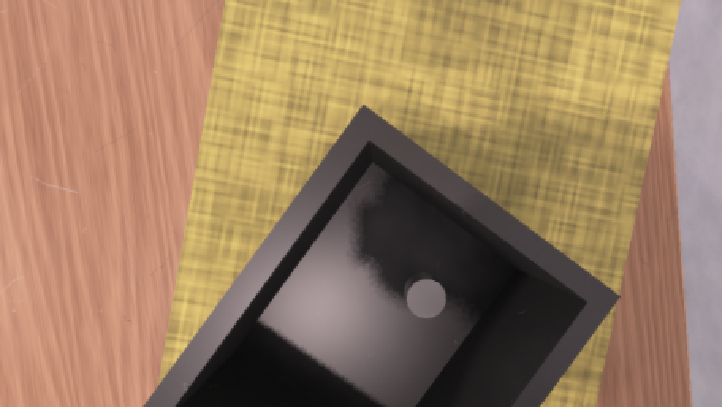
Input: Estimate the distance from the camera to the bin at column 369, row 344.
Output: about 24.5 cm
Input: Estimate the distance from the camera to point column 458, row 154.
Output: about 24.7 cm
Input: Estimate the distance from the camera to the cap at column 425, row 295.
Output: about 22.2 cm
